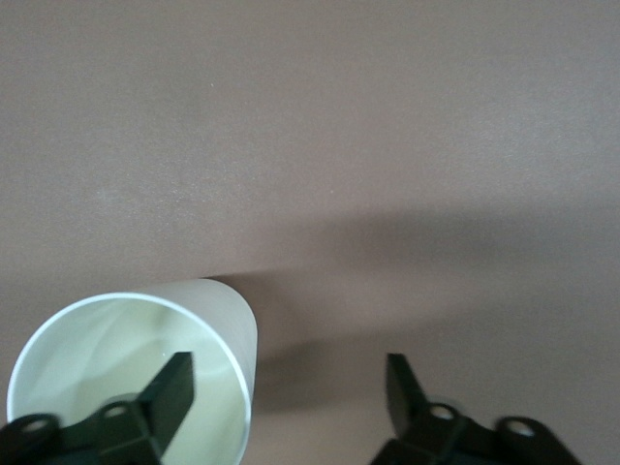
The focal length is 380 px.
### Tell me whether the white cup at (104, 346) is left or right of the end effector.
left

### the depth at the white cup at (104, 346) in inches?
6.2 inches

### Does pointing the jaws straight at the white cup at (104, 346) require an upward or a downward shift in the gripper camera image?
up

